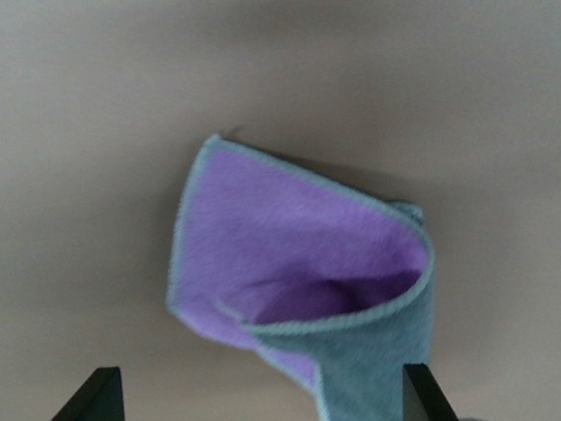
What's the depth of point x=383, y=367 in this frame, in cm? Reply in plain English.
Along the camera's viewing axis, point x=383, y=367 is 24.4cm out.
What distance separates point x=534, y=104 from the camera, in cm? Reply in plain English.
The camera is separated from point x=534, y=104 by 21.1cm.
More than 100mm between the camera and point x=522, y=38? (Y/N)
Y
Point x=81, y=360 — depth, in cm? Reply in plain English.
Looking through the camera, point x=81, y=360 is about 31.9cm away.
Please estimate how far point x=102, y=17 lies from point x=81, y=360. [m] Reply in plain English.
The distance separating point x=102, y=17 and point x=81, y=360 is roughly 0.220m.
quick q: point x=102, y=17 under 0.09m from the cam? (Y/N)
N
